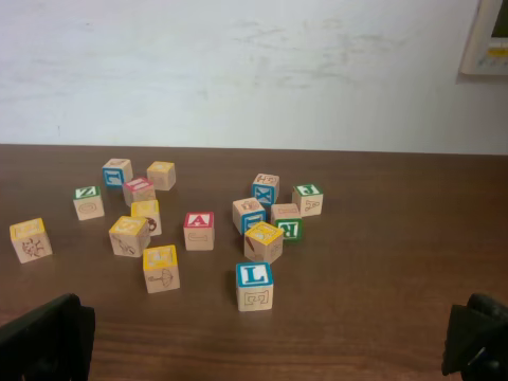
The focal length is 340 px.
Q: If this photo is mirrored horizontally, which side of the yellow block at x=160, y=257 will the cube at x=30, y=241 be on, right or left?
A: right
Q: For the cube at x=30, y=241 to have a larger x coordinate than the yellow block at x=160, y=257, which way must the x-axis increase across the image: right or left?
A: left
